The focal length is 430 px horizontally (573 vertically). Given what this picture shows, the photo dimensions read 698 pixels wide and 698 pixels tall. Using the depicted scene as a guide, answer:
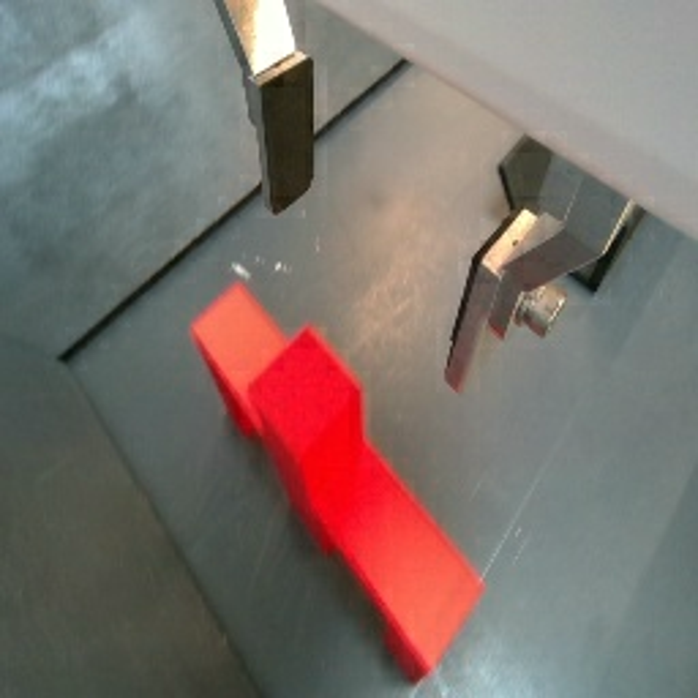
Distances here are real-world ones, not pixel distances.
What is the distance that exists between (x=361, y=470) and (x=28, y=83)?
28.4cm

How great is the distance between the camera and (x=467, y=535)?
0.23 meters

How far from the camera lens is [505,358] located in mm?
272

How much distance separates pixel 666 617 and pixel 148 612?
24.8 centimetres

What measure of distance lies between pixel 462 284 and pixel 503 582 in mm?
148

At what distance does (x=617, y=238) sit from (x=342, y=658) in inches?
9.62

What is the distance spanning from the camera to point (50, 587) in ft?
0.58

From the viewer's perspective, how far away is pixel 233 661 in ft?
0.66

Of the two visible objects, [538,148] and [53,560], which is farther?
[538,148]

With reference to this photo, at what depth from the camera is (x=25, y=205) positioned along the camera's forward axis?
273 mm

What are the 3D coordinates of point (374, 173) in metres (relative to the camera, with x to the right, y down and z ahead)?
(0.028, -0.111, 0.352)

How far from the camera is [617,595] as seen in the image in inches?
8.33

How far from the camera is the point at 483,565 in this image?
0.727 feet

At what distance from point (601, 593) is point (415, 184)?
0.24 m

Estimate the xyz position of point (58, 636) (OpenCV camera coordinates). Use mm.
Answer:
(-111, 84, 167)

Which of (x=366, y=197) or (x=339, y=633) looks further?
(x=366, y=197)

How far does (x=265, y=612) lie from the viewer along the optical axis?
218 millimetres

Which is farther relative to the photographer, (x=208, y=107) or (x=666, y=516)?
(x=208, y=107)

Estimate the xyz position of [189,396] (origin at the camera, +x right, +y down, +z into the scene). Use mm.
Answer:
(-97, 22, 274)

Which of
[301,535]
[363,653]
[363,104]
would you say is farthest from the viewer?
[363,104]

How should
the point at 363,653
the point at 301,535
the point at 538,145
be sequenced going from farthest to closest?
1. the point at 538,145
2. the point at 301,535
3. the point at 363,653

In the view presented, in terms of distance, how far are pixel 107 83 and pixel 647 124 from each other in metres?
0.33

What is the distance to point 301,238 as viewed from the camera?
0.33 metres
